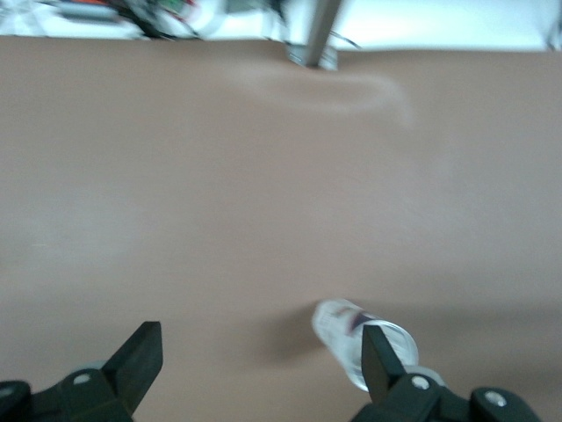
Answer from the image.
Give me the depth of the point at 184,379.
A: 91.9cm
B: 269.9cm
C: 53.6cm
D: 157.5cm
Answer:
C: 53.6cm
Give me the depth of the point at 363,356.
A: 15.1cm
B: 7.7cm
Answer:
A: 15.1cm
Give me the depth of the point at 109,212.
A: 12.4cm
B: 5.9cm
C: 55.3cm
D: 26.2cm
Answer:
C: 55.3cm
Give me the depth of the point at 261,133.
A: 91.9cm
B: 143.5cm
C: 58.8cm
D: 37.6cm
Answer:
C: 58.8cm
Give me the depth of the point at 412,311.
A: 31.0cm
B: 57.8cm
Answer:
B: 57.8cm
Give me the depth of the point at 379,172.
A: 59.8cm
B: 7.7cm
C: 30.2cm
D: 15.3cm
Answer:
A: 59.8cm
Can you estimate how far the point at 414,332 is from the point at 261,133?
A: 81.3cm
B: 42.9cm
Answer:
B: 42.9cm
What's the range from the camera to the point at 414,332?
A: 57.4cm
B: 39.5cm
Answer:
A: 57.4cm
